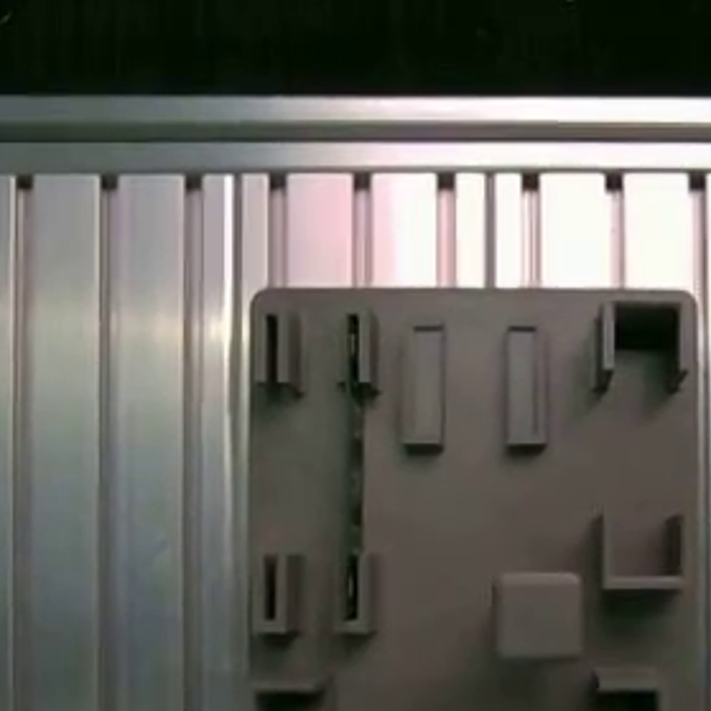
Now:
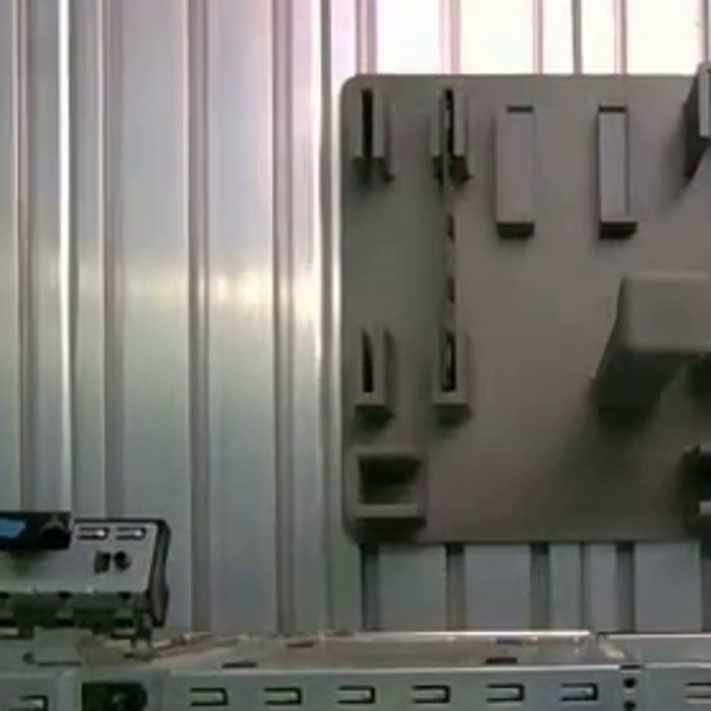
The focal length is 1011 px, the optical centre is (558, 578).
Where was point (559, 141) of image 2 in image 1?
[468, 359]
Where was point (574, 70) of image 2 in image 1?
[486, 283]
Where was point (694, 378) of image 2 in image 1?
[602, 595]
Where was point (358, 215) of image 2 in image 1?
[264, 436]
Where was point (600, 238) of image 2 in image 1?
[508, 456]
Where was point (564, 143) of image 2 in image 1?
[473, 362]
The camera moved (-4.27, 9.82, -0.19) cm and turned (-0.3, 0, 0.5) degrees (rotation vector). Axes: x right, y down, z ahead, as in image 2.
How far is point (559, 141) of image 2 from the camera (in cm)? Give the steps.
Match in image 1: (468, 359)
Lens distortion: small
Corrected for the turn = (468, 359) rotated by (0.3, 0, -0.5) degrees = (466, 354)
Disparity in y = 354 − 141 = 213 px
Pixels from centre = 354 − 578 = -224 px
Depth = (focal length × move down − pixels from centre × move ahead) ÷ disparity = (1011 × 9.82 − (-224) × (-0.19)) ÷ 213 = (9928.02 − 42.56) ÷ 213 = 9885.46 ÷ 213 = 46.4 cm
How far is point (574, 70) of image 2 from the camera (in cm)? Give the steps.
Match in image 1: (486, 283)
Lens distortion: small
Corrected for the turn = (486, 283) rotated by (0.3, 0, -0.5) degrees = (483, 278)
Disparity in y = 278 − 70 = 208 px
Pixels from centre = 278 − 578 = -300 px
Depth = (focal length × move down − pixels from centre × move ahead) ÷ disparity = (1011 × 9.82 − (-300) × (-0.19)) ÷ 208 = (9928.02 − 57) ÷ 208 = 9871.02 ÷ 208 = 47.5 cm
